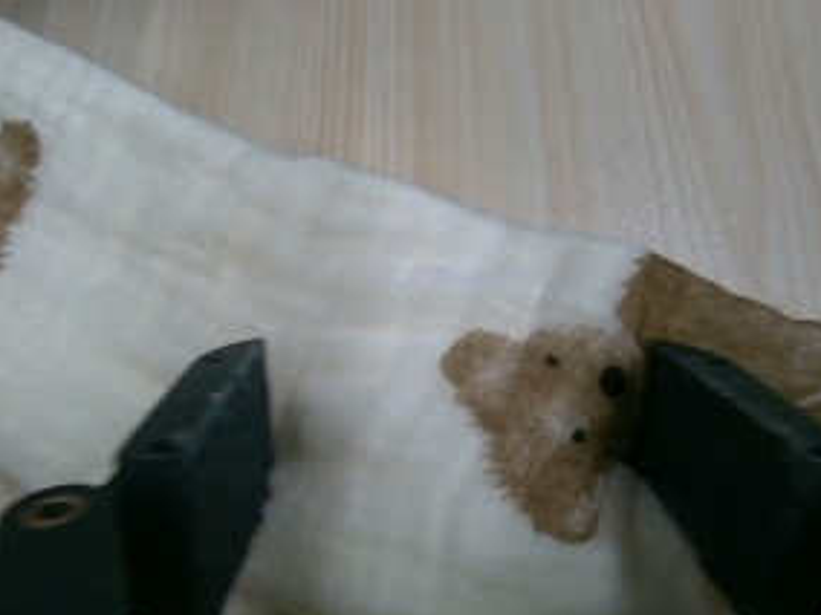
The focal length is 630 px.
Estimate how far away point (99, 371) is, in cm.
9.7
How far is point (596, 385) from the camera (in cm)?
9.0
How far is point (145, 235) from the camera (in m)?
0.104
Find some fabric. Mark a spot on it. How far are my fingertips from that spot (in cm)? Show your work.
Where the fingertips would meet: pixel (455, 388), depth ≈ 11.4 cm
Fabric: pixel (50, 238), depth ≈ 10.4 cm
Ahead = object depth − fingertip depth = 10.4 − 11.4 = -1.0 cm
Right of the fingertips ≈ -6.8 cm
Down from the fingertips ≈ -2.6 cm
Total distance = √(ahead² + right² + down²) = √((-1.0)² + (-6.8)² + (-2.6)²) = 7.3 cm
